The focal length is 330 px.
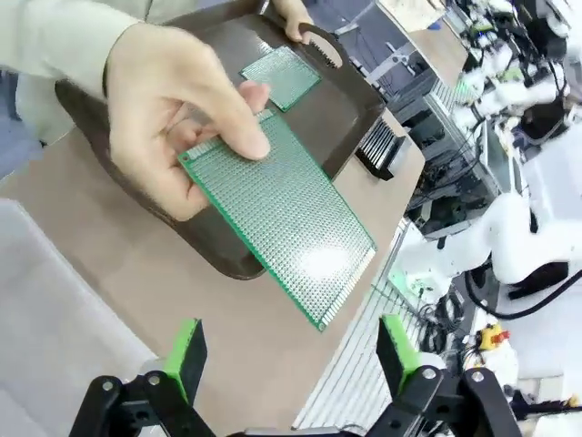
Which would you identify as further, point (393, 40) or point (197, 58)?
point (393, 40)

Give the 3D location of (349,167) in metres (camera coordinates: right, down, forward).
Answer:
(0.137, -0.128, 0.751)

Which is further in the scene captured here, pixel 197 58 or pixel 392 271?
pixel 392 271

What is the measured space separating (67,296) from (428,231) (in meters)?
2.273

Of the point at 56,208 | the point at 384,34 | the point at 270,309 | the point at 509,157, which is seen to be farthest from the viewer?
the point at 384,34

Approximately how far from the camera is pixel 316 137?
0.432 metres

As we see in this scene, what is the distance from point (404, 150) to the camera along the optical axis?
0.822 meters

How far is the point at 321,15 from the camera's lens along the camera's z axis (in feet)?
8.538

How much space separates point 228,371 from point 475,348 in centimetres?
98.9

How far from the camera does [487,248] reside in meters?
0.772

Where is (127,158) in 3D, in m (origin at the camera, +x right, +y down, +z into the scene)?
(-0.097, -0.038, 0.177)

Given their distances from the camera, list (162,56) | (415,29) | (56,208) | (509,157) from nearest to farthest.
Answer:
1. (162,56)
2. (56,208)
3. (415,29)
4. (509,157)

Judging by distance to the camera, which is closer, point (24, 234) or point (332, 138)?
point (24, 234)

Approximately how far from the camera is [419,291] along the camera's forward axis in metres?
0.917

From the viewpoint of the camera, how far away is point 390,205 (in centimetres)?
79.6

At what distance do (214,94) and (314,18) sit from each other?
2.915m

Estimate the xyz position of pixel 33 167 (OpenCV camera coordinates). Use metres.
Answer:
(-0.376, -0.080, 0.370)

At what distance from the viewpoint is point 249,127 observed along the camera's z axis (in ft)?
0.627

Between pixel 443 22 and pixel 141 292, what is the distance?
2.602 metres

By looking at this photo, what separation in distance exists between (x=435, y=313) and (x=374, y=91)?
2.484ft

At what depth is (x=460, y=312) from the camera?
41.62 inches

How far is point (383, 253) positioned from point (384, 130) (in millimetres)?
344

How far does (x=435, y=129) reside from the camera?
2183 millimetres
